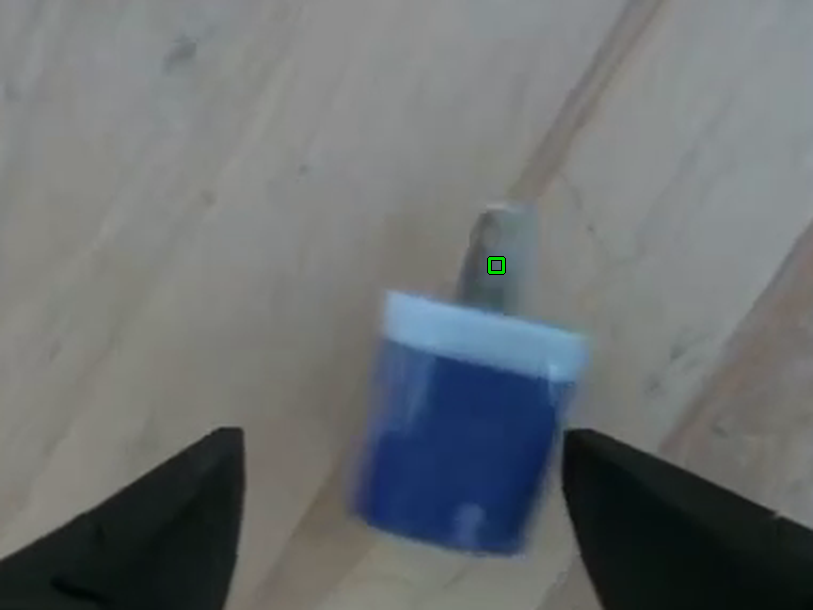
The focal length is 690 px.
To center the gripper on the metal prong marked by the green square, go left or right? Pretty sure it's right.
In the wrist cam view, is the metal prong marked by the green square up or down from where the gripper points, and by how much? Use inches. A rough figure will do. Move 1 inch up.
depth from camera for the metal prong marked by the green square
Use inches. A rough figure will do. Roughly 5 inches.
